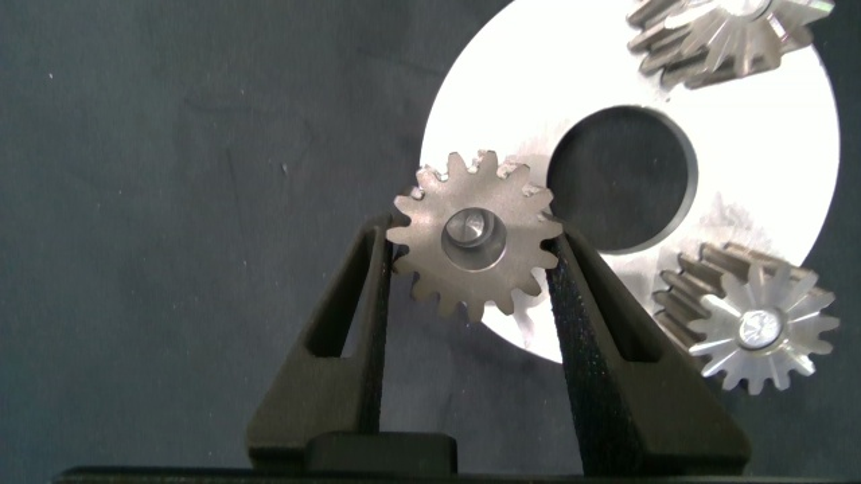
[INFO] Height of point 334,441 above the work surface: 0.109 metres
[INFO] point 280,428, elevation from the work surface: 0.105 metres
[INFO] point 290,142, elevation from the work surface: 0.000 metres
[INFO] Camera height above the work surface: 0.163 metres
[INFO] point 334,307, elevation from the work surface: 0.079 metres
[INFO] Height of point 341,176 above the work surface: 0.000 metres
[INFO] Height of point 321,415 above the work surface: 0.103 metres
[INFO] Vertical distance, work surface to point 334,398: 0.100 metres
